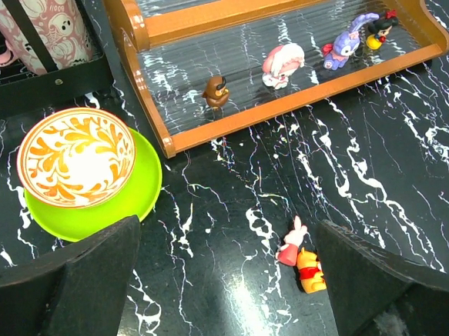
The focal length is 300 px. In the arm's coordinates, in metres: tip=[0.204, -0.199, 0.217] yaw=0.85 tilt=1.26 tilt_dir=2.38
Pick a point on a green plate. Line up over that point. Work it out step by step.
Green plate: pixel (72, 224)
Where the gripper would land: (206, 273)
Offset right in the image ≈ -0.151 m
Offset up in the image ≈ 0.046 m
Image right, in the arm's axes = (cos(yaw), sin(yaw)) = (cos(0.85), sin(0.85)) = (0.660, 0.751)
Image up, in the arm's axes = (-sin(yaw), cos(yaw)) = (-0.751, 0.660)
Move = offset right × image right + offset up × image up = -0.151 × (0.660, 0.751) + 0.046 × (-0.751, 0.660) = (-0.134, -0.083) m
New position = tip + move = (0.204, -0.199) + (-0.134, -0.083) = (0.070, -0.282) m
Length of the move = √((-0.134)² + (-0.083)²) = 0.158 m
Lined up already (within 0.02 m)? 0.158 ≥ 0.02, so no
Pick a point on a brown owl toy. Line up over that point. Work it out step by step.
Brown owl toy: pixel (215, 94)
Where the gripper would land: (206, 273)
Offset right in the image ≈ -0.001 m
Offset up in the image ≈ 0.201 m
Image right, in the arm's axes = (cos(yaw), sin(yaw)) = (cos(0.85), sin(0.85)) = (0.660, 0.751)
Image up, in the arm's axes = (-sin(yaw), cos(yaw)) = (-0.751, 0.660)
Move = offset right × image right + offset up × image up = -0.001 × (0.660, 0.751) + 0.201 × (-0.751, 0.660) = (-0.152, 0.132) m
New position = tip + move = (0.204, -0.199) + (-0.152, 0.132) = (0.052, -0.067) m
Length of the move = √((-0.152)² + 0.132²) = 0.201 m
Lined up already (within 0.02 m)? 0.201 ≥ 0.02, so no
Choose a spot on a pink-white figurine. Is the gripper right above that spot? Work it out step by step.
Pink-white figurine: pixel (286, 59)
Where the gripper would land: (206, 273)
Offset right in the image ≈ 0.083 m
Offset up in the image ≈ 0.249 m
Image right, in the arm's axes = (cos(yaw), sin(yaw)) = (cos(0.85), sin(0.85)) = (0.660, 0.751)
Image up, in the arm's axes = (-sin(yaw), cos(yaw)) = (-0.751, 0.660)
Move = offset right × image right + offset up × image up = 0.083 × (0.660, 0.751) + 0.249 × (-0.751, 0.660) = (-0.132, 0.227) m
New position = tip + move = (0.204, -0.199) + (-0.132, 0.227) = (0.072, 0.028) m
Length of the move = √((-0.132)² + 0.227²) = 0.263 m
Lined up (within 0.02 m)? 0.263 ≥ 0.02, so no
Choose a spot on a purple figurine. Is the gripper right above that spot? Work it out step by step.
Purple figurine: pixel (336, 53)
Where the gripper would land: (206, 273)
Offset right in the image ≈ 0.166 m
Offset up in the image ≈ 0.294 m
Image right, in the arm's axes = (cos(yaw), sin(yaw)) = (cos(0.85), sin(0.85)) = (0.660, 0.751)
Image up, in the arm's axes = (-sin(yaw), cos(yaw)) = (-0.751, 0.660)
Move = offset right × image right + offset up × image up = 0.166 × (0.660, 0.751) + 0.294 × (-0.751, 0.660) = (-0.111, 0.319) m
New position = tip + move = (0.204, -0.199) + (-0.111, 0.319) = (0.093, 0.120) m
Length of the move = √((-0.111)² + 0.319²) = 0.338 m
Lined up (within 0.02 m)? 0.338 ≥ 0.02, so no
